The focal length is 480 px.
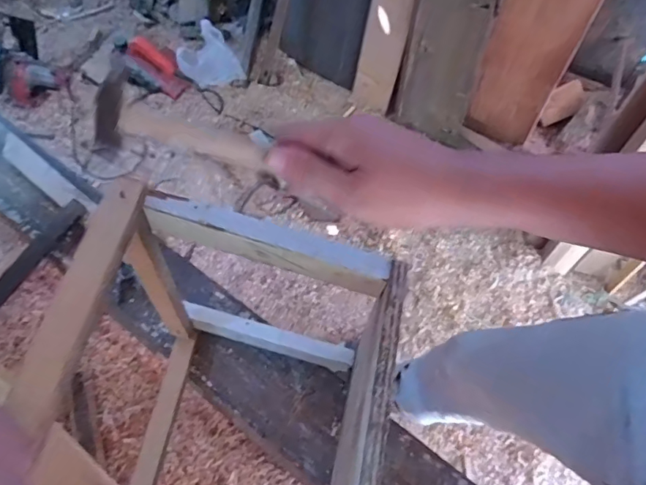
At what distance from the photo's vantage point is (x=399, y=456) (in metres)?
0.628

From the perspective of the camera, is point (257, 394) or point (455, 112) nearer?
point (257, 394)

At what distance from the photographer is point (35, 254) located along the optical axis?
74.3 centimetres

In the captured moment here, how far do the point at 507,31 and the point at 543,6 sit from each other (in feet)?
0.308

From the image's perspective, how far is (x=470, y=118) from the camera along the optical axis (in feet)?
4.919

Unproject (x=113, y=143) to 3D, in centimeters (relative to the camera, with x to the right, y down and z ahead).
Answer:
(-65.3, -30.7, 150.2)

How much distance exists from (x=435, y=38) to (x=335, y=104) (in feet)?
1.327

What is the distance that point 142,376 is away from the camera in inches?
40.37

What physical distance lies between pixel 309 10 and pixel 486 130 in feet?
2.188

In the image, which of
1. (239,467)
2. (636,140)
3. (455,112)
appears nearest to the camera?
(239,467)

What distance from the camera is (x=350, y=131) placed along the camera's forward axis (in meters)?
0.316

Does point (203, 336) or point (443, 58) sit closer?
point (203, 336)

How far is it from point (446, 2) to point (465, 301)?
774mm

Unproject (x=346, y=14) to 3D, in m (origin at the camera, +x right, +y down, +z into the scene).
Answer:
(0.070, -0.685, 1.456)

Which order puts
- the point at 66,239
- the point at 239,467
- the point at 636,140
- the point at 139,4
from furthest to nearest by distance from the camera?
the point at 139,4 → the point at 636,140 → the point at 239,467 → the point at 66,239

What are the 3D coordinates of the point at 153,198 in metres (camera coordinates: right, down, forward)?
(-0.148, -0.038, 0.421)

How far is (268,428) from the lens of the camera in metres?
0.654

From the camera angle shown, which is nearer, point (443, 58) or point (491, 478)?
point (491, 478)

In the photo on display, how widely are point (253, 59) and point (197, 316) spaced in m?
1.356

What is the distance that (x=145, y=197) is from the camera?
412mm

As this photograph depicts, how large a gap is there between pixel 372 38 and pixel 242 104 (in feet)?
1.507

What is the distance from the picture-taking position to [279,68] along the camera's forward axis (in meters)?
1.647

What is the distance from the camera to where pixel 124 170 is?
4.716 feet
